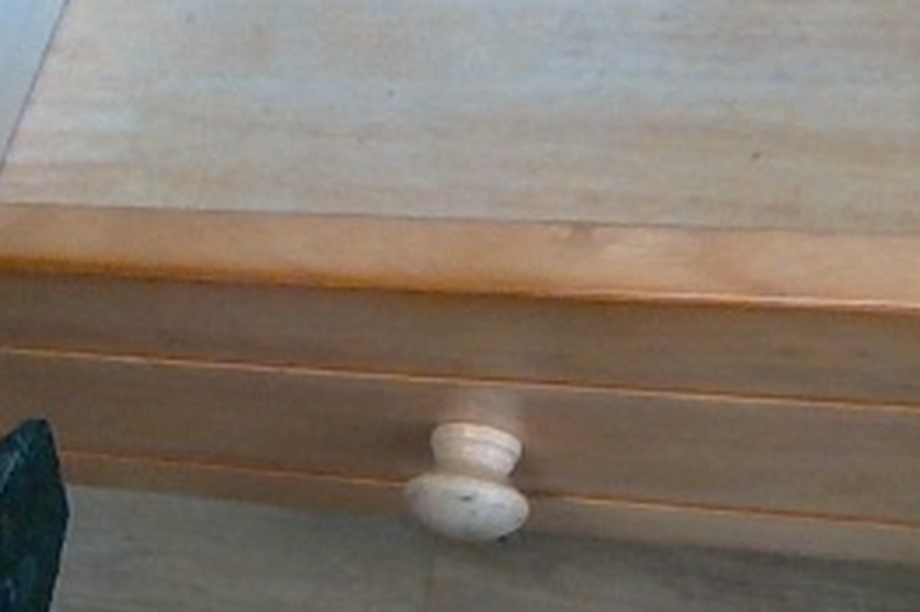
Measured side to side, is the round wooden knob larger than 0.008 meters? Yes or no?
Answer: Yes.
What distance separates the drawer from the camera, in m? Answer in a sentence.
Answer: The estimated depth of the drawer from the camera is 0.377 meters.
how far away is the round wooden knob from the camera in this shot
(in m) Answer in a sentence.
Answer: The depth of the round wooden knob is 0.274 meters.
